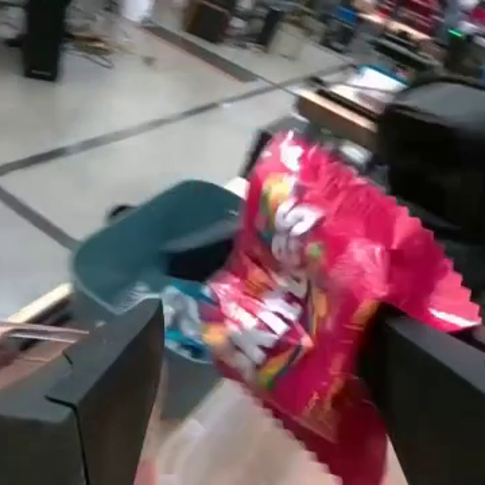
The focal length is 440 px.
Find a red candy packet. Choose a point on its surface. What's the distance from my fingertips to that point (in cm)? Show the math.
Where the fingertips would meet: at (266, 322), depth ≈ 11.0 cm
Red candy packet: at (336, 255), depth ≈ 9.7 cm
Forward = object depth - fingertip depth = 9.7 - 11.0 = -1.3 cm
Right of the fingertips ≈ 1.4 cm
Down from the fingertips ≈ -1.7 cm
Straight-line distance = sqrt(forward^2 + right^2 + down^2) = sqrt((-1.3)^2 + 1.4^2 + (-1.7)^2) = 2.6 cm
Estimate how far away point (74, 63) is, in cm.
348.7
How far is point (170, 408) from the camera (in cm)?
41.1
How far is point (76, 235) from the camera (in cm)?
190.8
